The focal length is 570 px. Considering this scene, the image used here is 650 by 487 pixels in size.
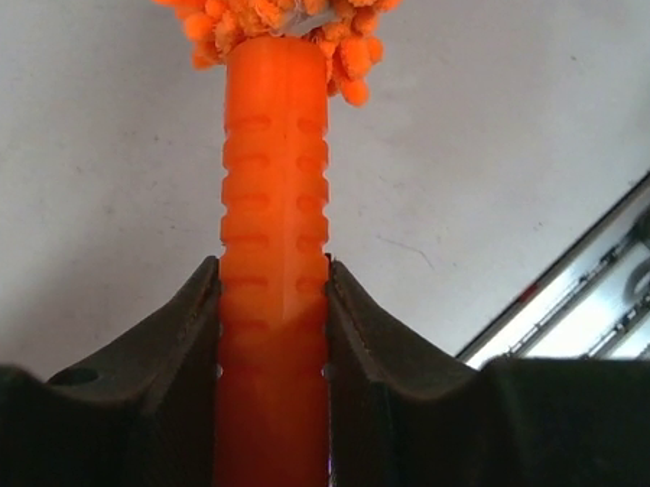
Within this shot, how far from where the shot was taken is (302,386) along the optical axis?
0.125m

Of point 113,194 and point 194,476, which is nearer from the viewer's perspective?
point 194,476

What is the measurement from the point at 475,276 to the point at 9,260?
286 mm

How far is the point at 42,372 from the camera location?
1.092ft

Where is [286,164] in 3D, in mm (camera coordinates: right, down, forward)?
(-9, -18, 129)

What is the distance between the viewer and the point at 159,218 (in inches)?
13.63

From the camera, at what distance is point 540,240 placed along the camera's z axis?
34.1cm

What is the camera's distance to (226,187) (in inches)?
5.25

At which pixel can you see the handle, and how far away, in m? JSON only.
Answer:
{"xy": [273, 146], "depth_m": 0.129}

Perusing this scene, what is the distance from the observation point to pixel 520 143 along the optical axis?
0.350 metres

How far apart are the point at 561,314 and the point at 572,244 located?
41 mm

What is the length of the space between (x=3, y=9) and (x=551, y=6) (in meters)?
0.372

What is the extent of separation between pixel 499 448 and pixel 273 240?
0.090 m

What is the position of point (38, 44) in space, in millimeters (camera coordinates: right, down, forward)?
(-198, -137, 367)

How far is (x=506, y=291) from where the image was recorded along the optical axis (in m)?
0.337

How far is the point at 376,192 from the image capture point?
34.7 cm

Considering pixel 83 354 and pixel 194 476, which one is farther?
pixel 83 354

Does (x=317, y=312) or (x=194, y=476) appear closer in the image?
(x=194, y=476)
